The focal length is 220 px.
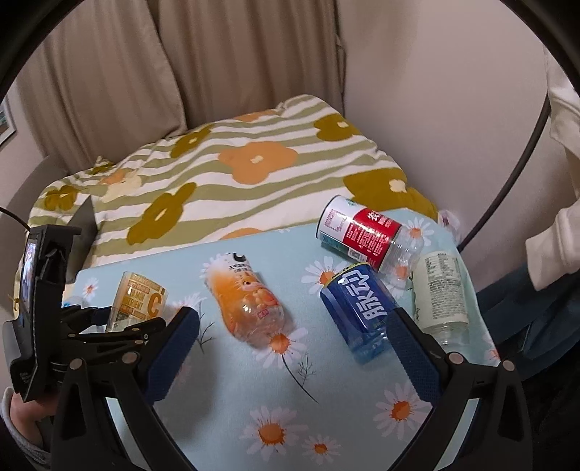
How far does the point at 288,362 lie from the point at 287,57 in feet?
4.97

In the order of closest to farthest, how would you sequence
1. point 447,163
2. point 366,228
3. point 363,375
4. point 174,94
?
point 363,375, point 366,228, point 447,163, point 174,94

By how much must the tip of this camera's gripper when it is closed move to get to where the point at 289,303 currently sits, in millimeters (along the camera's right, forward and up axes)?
(-3, 127, -29)

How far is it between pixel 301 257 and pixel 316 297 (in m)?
0.06

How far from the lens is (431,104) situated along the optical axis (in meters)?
0.53

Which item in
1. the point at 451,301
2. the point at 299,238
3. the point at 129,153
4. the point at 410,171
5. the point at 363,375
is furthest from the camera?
the point at 129,153

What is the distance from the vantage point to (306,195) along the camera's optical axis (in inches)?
19.98

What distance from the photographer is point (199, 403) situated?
187 millimetres

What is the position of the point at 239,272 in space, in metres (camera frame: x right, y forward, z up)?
(-0.053, 0.226, -0.027)

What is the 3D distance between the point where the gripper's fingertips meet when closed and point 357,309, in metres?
0.08

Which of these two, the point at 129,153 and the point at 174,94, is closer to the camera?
the point at 174,94

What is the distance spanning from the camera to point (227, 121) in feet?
3.38

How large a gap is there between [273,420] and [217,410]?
6.1 cm

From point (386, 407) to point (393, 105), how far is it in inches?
39.97

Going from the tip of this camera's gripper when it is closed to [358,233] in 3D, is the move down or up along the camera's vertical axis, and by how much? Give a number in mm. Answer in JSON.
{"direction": "up", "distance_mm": 51}

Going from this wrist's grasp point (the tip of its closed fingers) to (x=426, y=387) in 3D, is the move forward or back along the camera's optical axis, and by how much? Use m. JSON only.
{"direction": "back", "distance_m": 0.067}

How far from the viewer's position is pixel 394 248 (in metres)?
0.23

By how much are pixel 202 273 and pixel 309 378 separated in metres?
0.20

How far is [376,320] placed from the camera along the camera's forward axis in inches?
6.82

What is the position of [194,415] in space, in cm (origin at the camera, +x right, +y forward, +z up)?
(-10.8, 17.8, -18.8)

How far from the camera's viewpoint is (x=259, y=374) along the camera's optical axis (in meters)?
0.21

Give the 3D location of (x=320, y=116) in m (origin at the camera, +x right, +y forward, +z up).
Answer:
(0.142, 0.936, 0.627)

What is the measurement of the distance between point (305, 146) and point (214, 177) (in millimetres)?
364

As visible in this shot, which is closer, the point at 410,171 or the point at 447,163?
the point at 447,163

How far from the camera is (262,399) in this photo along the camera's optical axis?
0.625 ft

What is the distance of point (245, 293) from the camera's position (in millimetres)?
206

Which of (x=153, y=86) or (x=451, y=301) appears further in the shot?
(x=153, y=86)
